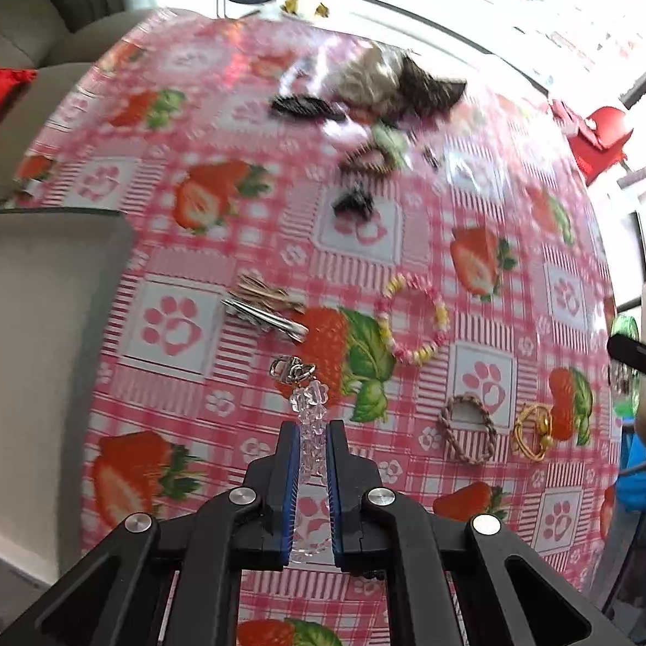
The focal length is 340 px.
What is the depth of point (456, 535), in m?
0.067
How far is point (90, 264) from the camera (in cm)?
22.9
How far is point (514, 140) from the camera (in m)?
0.367
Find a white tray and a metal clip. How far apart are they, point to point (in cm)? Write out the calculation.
White tray: pixel (34, 257), depth ≈ 22.1 cm
Metal clip: pixel (262, 319), depth ≈ 23.9 cm
Offset in the image plane ≈ 22.4 cm
Depth offset = 23.9 − 22.1 = 1.8 cm
Total distance = √(offset in the image plane² + depth offset²) = √(22.4² + 1.8²) = 22.5 cm
